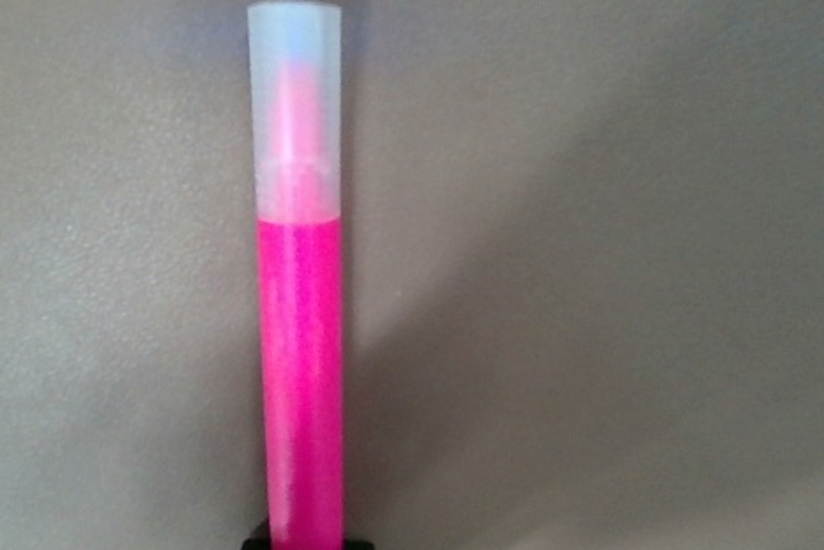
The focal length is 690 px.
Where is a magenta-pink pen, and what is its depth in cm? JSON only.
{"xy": [294, 36], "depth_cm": 10.8}
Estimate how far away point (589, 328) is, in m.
0.137
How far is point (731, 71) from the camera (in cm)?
11.9
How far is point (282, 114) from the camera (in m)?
0.113
